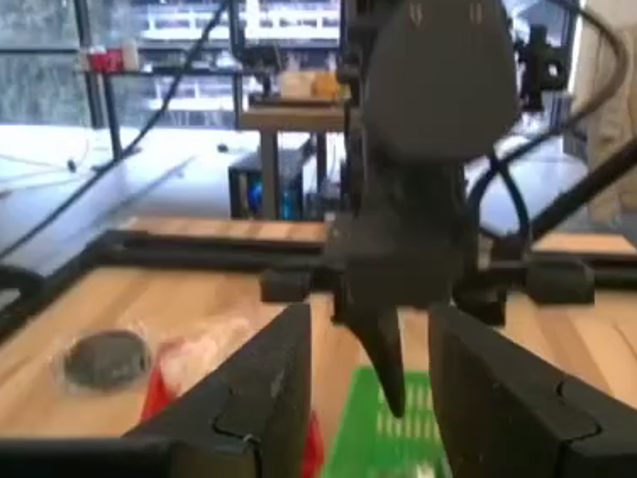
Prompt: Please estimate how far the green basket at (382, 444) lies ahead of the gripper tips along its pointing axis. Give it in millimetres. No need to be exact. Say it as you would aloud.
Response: Two hundred thirty-four millimetres.

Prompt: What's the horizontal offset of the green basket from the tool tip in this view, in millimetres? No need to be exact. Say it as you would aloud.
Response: Right by thirty millimetres.

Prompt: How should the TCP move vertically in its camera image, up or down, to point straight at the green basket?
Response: Down.

